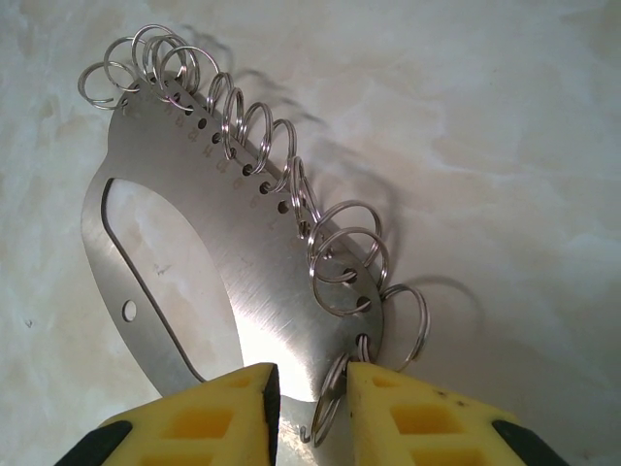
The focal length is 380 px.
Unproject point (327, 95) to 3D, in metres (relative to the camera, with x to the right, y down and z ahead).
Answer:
(0.005, -0.045, 0.122)

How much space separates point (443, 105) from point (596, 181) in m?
0.04

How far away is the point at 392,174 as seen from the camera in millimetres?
107

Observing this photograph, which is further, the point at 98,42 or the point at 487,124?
the point at 98,42

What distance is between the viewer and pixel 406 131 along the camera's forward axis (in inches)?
4.24

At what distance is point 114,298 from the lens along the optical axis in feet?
0.49

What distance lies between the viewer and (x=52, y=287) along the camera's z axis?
16.9 cm

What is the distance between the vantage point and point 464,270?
3.70 inches

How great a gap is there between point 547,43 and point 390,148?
4.6 cm

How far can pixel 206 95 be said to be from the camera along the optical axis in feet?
0.48

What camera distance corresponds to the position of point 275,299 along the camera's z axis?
0.382 ft

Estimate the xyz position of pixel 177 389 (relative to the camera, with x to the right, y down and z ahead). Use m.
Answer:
(-0.045, 0.051, 0.127)

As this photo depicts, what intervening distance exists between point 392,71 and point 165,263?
101 mm

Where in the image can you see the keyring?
(255, 272)

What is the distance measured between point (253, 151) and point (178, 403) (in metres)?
0.09

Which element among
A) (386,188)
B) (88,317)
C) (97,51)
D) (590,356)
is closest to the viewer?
(590,356)

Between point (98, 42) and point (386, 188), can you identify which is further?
point (98, 42)

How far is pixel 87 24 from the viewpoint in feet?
0.65
